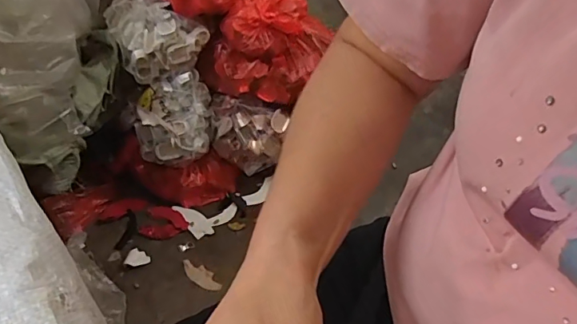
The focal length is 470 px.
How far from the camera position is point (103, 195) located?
111.6 cm

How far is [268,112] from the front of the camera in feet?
3.687

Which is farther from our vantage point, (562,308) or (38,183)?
(38,183)

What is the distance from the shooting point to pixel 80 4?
38.44 inches

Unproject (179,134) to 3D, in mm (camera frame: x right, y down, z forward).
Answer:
(-248, -61, 1061)

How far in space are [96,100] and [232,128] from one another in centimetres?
30.5

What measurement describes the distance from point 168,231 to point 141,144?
0.214 m

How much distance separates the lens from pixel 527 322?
21.8cm

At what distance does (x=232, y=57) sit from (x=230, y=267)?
0.478 meters

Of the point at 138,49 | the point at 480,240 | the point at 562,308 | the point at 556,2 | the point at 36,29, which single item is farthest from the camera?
the point at 138,49

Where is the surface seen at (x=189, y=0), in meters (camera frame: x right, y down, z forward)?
(-0.217, -0.349, 1.029)

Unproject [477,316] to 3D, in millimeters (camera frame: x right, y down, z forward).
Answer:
(93, 77, 232)

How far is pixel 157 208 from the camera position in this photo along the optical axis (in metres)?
1.142

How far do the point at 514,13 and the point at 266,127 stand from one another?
3.011ft

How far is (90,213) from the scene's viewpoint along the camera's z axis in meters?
1.110

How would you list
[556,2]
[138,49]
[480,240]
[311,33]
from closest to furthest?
[556,2] → [480,240] → [138,49] → [311,33]

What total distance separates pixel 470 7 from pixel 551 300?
5.87 inches

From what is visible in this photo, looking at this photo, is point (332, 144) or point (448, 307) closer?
point (448, 307)

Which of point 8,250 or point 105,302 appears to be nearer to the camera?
point 8,250

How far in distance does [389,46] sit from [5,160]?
26.7 centimetres

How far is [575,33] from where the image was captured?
18.2 centimetres

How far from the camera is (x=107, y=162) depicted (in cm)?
117.6

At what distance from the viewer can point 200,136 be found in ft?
3.635
